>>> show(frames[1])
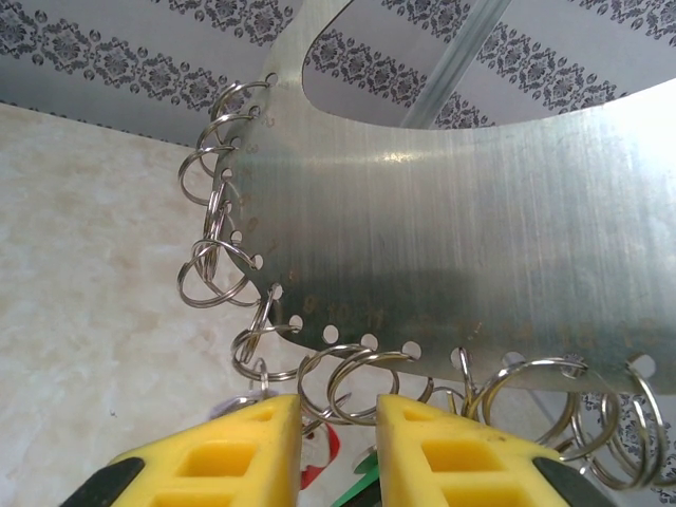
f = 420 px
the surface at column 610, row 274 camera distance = 0.079 m
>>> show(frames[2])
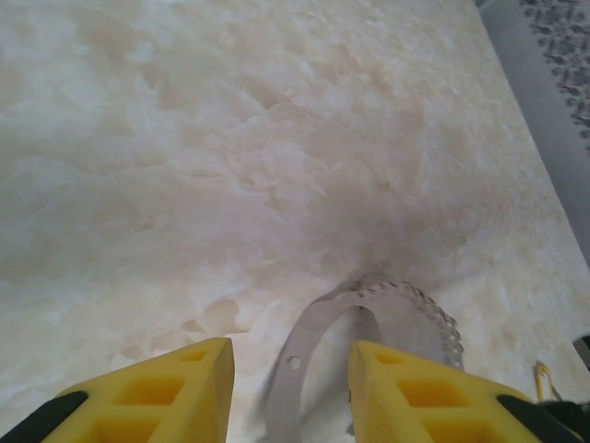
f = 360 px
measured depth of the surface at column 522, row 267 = 0.451 m
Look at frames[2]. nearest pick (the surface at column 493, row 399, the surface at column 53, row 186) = the surface at column 493, row 399
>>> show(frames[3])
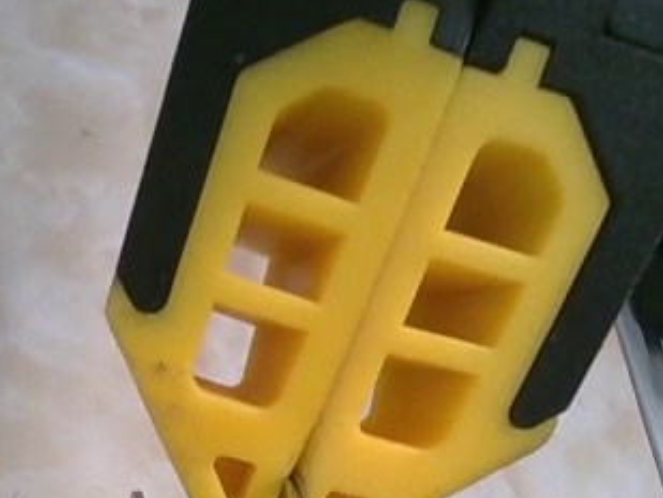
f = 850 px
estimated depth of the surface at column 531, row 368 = 0.096 m
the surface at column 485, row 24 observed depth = 0.085 m
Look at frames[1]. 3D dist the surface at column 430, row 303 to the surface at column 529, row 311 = 0.021 m
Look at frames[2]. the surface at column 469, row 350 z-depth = 0.355 m
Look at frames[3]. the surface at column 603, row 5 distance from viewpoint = 0.087 m
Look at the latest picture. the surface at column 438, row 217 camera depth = 0.090 m
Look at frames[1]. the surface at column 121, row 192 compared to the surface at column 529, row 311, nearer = the surface at column 529, row 311
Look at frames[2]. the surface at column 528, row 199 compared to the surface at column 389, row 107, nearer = the surface at column 389, row 107
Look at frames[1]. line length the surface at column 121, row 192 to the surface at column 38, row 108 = 0.236 m
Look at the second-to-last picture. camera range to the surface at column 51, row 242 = 0.205 m
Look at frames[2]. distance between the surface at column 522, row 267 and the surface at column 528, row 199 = 0.122 m
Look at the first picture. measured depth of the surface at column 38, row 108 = 0.591 m
